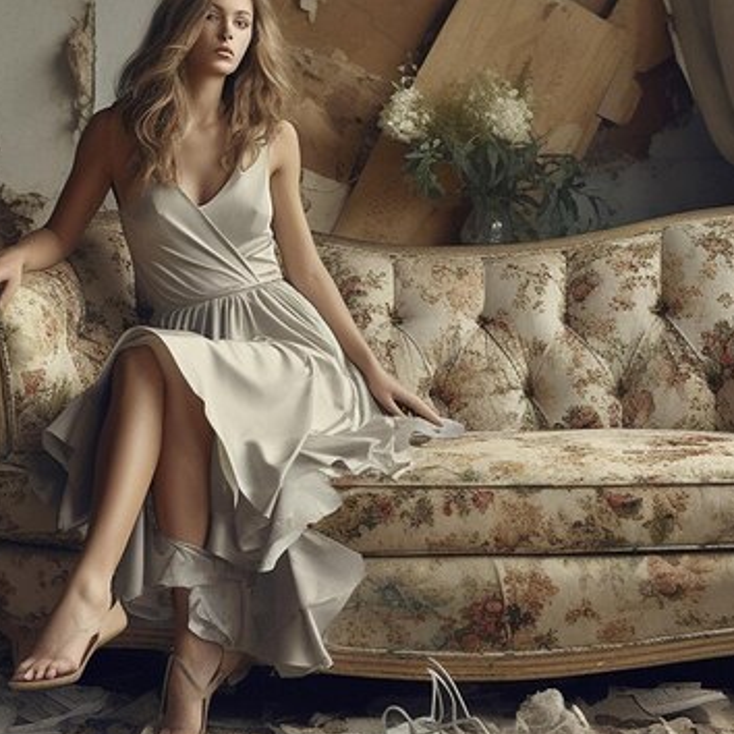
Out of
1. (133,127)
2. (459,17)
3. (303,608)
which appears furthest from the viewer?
(459,17)

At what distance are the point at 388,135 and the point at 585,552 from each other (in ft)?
5.43

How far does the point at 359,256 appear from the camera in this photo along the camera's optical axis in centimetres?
324

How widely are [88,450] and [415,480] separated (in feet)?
1.96

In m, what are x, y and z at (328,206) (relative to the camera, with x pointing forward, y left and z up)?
(3.86, 0.11, 0.47)

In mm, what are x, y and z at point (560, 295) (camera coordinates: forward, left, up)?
(3187, -466, 172)

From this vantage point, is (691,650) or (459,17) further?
(459,17)

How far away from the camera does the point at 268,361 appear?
2.50 m

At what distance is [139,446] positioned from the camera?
230 centimetres

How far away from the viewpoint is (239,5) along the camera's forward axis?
2.82 metres

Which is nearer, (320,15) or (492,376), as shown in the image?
(492,376)

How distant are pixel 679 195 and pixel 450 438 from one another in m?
1.52

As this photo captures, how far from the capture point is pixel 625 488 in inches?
96.6

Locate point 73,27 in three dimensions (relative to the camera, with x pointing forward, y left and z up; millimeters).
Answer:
(3799, 842, 973)

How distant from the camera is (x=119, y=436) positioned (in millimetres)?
2298

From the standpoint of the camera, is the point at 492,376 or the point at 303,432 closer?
the point at 303,432

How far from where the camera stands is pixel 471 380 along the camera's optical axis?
312 cm

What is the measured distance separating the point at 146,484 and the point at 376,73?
1.89 metres

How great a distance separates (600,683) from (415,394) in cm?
74

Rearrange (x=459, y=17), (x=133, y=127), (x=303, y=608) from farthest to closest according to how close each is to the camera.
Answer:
(x=459, y=17)
(x=133, y=127)
(x=303, y=608)

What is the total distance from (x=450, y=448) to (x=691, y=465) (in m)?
0.46

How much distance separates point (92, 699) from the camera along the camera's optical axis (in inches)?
106

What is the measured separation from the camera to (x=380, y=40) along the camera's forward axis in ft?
12.6
